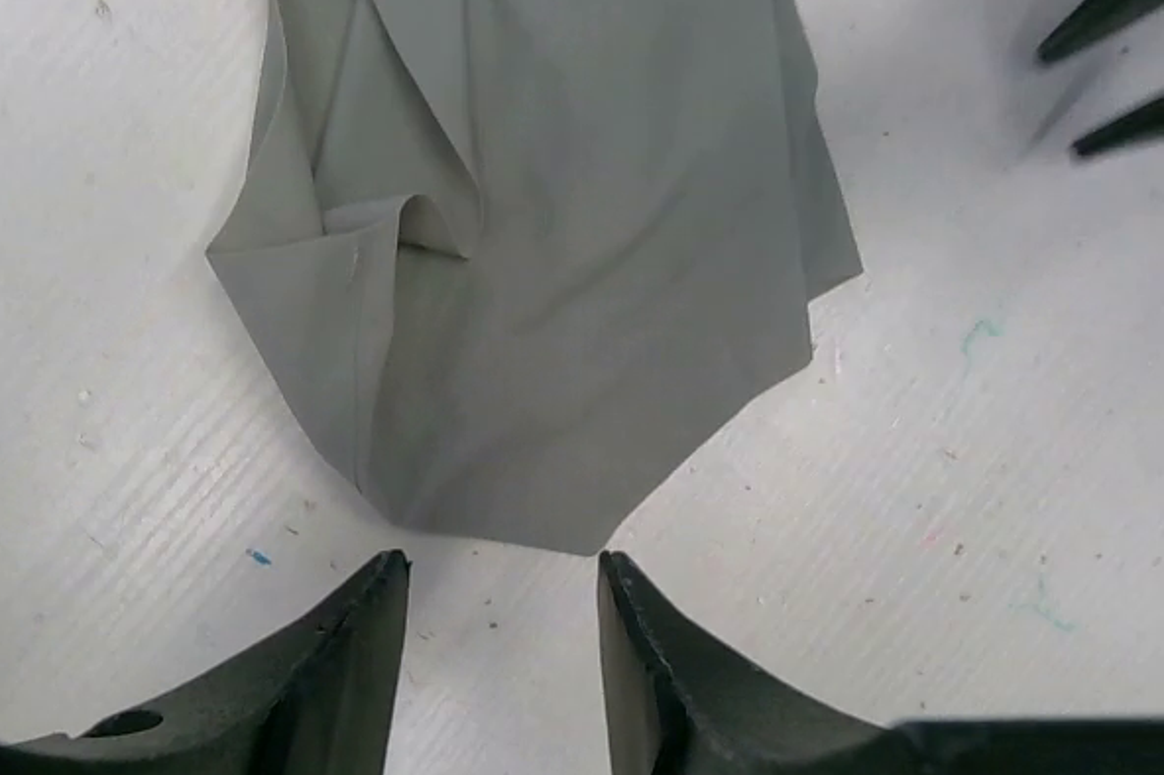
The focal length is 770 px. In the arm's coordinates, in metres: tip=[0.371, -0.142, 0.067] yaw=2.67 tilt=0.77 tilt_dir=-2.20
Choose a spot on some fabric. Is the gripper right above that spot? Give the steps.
Fabric: at (537, 229)
Going straight down, the gripper lands at: (480, 510)
Offset right in the picture ≈ 0.015 m
Offset up in the picture ≈ 0.075 m
Picture right, in the arm's axes = (cos(yaw), sin(yaw)) = (cos(2.67), sin(2.67)) = (-0.891, 0.454)
Picture up, in the arm's axes = (-sin(yaw), cos(yaw)) = (-0.454, -0.891)
Move = offset right × picture right + offset up × picture up = 0.015 × (-0.891, 0.454) + 0.075 × (-0.454, -0.891) = (-0.047, -0.060) m
Goal = tip + move = (0.371, -0.142) + (-0.047, -0.060) = (0.324, -0.202) m
Distance to move = √((-0.047)² + (-0.060)²) = 0.076 m
Lined up (within 0.02 m)? 0.076 ≥ 0.02, so no
